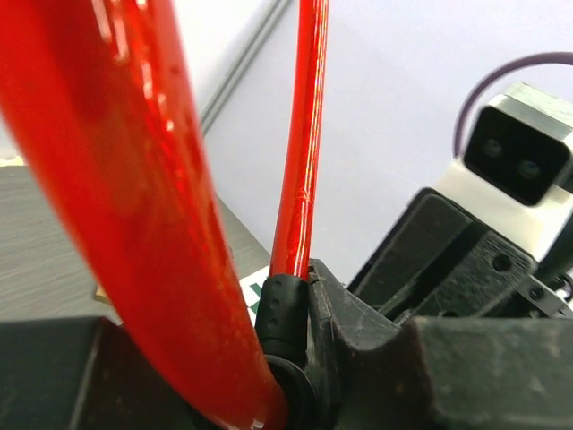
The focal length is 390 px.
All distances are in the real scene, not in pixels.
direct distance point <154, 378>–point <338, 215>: 34.2 inches
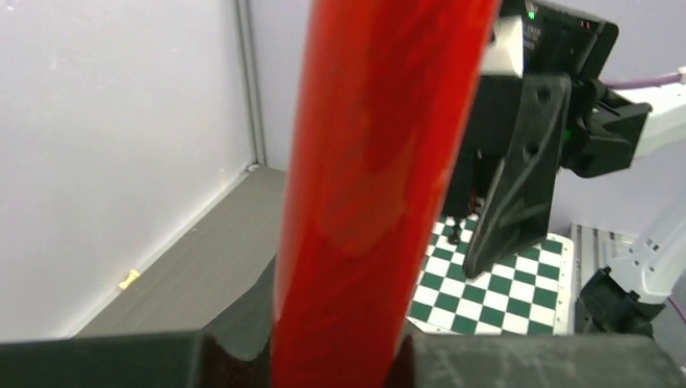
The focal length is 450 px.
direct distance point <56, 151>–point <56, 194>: 2.5 inches
